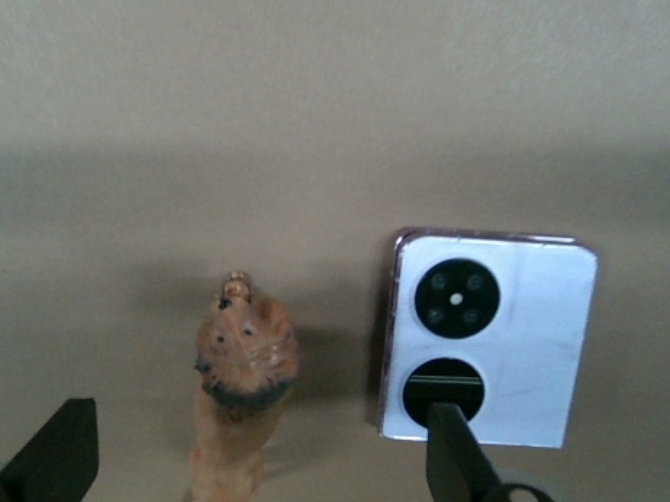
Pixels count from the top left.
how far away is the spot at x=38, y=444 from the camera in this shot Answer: about 0.123 m
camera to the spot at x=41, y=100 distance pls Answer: about 0.202 m
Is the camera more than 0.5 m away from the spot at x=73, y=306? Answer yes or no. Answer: no
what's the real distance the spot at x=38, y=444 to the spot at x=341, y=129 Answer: about 0.142 m
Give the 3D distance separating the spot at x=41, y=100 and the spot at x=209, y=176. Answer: about 0.069 m
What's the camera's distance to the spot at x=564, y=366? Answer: about 0.220 m
